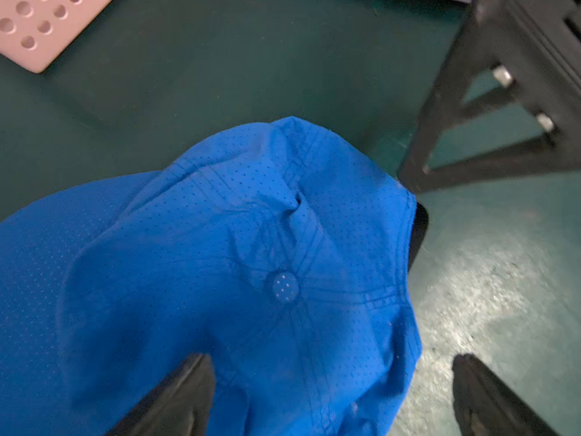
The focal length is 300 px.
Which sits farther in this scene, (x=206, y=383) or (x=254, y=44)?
(x=254, y=44)

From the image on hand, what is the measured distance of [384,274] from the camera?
0.157 metres

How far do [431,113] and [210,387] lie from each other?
0.408 feet

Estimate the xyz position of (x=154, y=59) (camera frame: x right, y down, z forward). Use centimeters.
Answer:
(-10.2, -11.5, 24.0)

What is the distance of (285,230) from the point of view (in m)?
0.163

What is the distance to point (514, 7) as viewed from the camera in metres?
0.077

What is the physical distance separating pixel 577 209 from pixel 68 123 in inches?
14.98

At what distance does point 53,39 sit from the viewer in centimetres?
23.5

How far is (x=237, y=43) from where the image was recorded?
0.776 ft

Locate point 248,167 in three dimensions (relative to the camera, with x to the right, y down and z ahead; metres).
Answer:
(-0.020, -0.024, 0.152)

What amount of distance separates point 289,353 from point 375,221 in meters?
0.078

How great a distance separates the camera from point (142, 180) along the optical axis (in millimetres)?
221

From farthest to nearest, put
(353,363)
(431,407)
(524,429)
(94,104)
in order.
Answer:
(94,104)
(431,407)
(353,363)
(524,429)

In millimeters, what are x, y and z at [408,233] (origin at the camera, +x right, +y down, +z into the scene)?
(68, 8, 163)

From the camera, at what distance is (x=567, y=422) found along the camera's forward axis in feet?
0.580

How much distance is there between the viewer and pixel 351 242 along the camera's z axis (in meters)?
0.162

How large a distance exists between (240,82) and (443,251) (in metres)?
0.192

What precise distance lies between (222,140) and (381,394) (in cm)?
15.0

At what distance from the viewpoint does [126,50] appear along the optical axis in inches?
9.59

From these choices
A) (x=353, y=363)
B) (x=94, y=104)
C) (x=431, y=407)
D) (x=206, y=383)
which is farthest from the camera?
(x=94, y=104)

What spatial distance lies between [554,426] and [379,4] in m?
0.314

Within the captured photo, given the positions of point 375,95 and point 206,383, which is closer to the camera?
point 206,383
